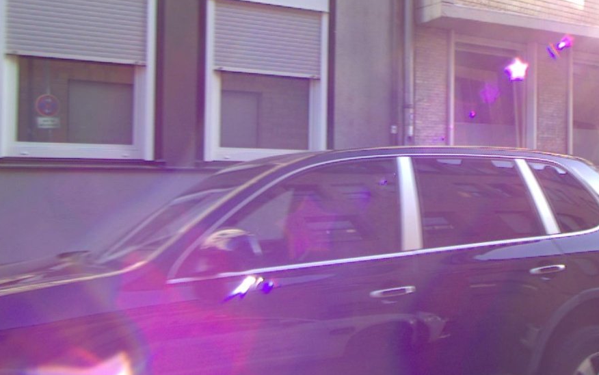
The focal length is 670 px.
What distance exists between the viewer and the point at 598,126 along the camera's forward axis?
857cm

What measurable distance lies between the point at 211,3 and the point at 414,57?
6.89ft

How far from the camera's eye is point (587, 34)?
728cm

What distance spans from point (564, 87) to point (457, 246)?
5.29 meters

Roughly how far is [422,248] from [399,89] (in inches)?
149

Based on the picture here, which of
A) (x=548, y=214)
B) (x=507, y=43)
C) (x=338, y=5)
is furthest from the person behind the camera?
(x=507, y=43)

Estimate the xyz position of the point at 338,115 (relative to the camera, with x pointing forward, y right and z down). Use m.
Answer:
(6.59, 0.40, -0.68)

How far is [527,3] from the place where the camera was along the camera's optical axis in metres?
7.28

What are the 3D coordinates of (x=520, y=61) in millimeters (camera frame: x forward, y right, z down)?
(7648, 2619, -1433)

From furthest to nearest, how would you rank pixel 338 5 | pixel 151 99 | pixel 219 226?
pixel 338 5 → pixel 151 99 → pixel 219 226

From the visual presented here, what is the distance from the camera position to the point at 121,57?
5.88 metres

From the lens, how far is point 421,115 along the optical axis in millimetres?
6913

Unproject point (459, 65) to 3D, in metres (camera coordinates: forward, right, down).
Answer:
(11.24, 2.75, -2.02)

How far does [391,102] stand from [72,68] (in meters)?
2.88

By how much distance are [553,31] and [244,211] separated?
17.8 feet

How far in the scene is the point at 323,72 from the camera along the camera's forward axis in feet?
21.5

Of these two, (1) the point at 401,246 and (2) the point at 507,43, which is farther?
(2) the point at 507,43

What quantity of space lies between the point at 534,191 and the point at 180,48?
354 cm

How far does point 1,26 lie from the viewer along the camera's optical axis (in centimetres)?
559

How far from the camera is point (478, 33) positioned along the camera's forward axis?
730 centimetres

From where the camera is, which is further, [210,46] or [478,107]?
[478,107]

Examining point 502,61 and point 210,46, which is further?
point 502,61

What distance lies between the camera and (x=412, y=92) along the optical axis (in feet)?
22.5
